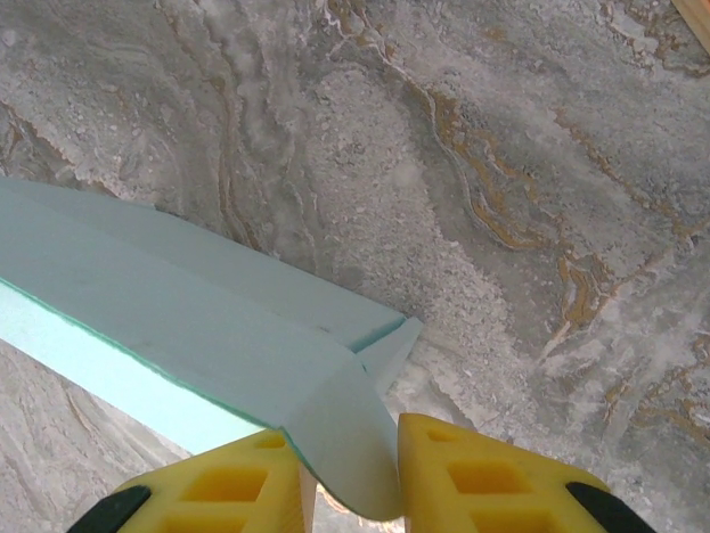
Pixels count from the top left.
Q1. How far away from the viewer does the surface at (x=334, y=280) sit, in cm? Format: JSON
A1. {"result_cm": 21.6}

Q2. How far away from the viewer does the paper box at (x=192, y=326) sit, in cm? Format: JSON
A2. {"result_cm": 10.4}

Q3. In this picture, how far from the camera is the surface at (x=46, y=293), in cm? Format: JSON
A3. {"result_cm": 10.1}

Q4. Distance of the surface at (x=602, y=370) from the lens, in cm? Format: JSON
A4. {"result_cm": 18.6}

Q5. the depth at the surface at (x=62, y=75), in cm? Format: JSON
A5. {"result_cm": 26.1}

Q6. Estimate depth: the surface at (x=529, y=475). In cm, please. Format: JSON
A6. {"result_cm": 6.5}

